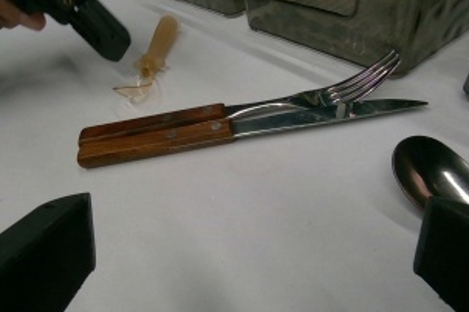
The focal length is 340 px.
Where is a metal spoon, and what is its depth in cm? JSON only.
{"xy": [432, 172], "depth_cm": 13.7}
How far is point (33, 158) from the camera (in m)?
0.232
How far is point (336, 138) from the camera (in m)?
0.183
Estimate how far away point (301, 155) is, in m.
0.181
